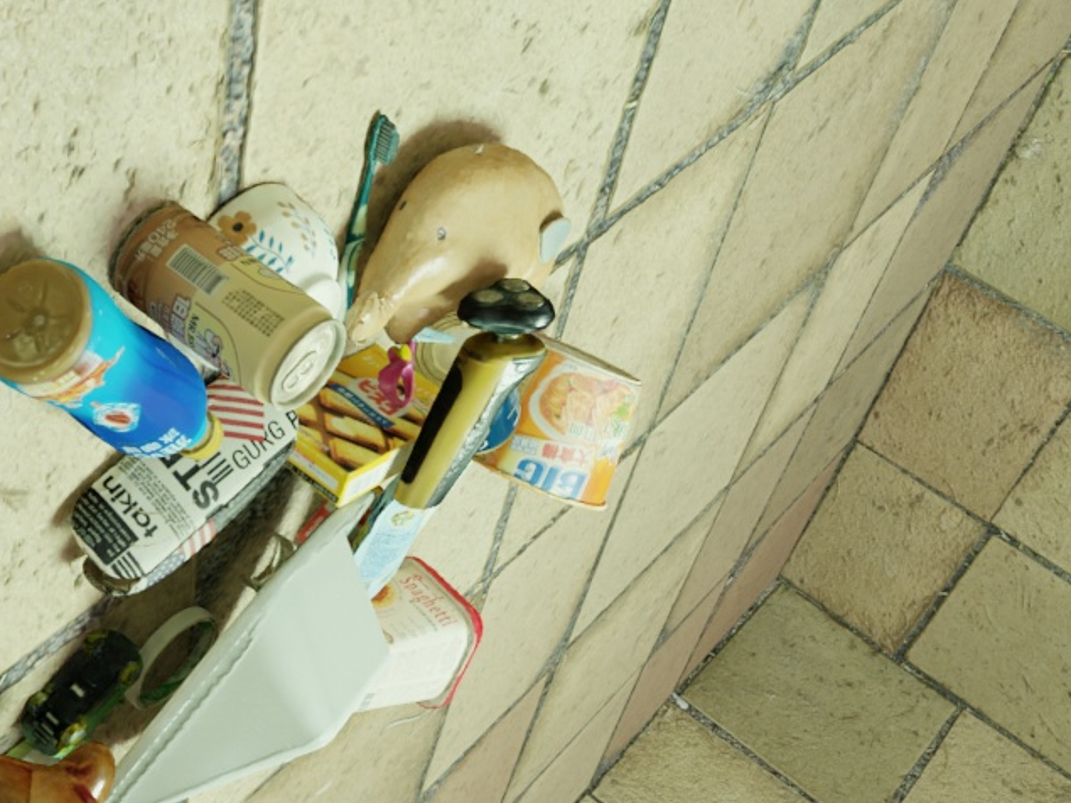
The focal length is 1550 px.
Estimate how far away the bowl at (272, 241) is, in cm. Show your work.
Edge pixels: (219, 205), (348, 307)
Real span ≈ 9.3 cm
Apparent span = sqrt((348 - 219)^2 + (307 - 205)^2) = 164 px
Distance = focal length * real span / apparent span = 1550 * 9.3 / 164 = 87.9 cm
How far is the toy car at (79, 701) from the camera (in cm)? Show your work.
Edge pixels: (132, 641), (30, 748)
Real span ≈ 9.7 cm
Apparent span = sqrt((132 - 30)^2 + (748 - 641)^2) = 148 px
Distance = focal length * real span / apparent span = 1550 * 9.7 / 148 = 101.6 cm
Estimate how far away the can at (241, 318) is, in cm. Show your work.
Edge pixels: (124, 234), (329, 375)
Real span ≈ 12.7 cm
Apparent span = sqrt((329 - 124)^2 + (375 - 234)^2) = 249 px
Distance = focal length * real span / apparent span = 1550 * 12.7 / 249 = 79.1 cm
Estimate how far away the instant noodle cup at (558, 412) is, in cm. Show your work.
Edge pixels: (599, 359), (536, 490)
Real span ≈ 12.2 cm
Apparent span = sqrt((599 - 536)^2 + (490 - 359)^2) = 145 px
Distance = focal length * real span / apparent span = 1550 * 12.2 / 145 = 130.4 cm
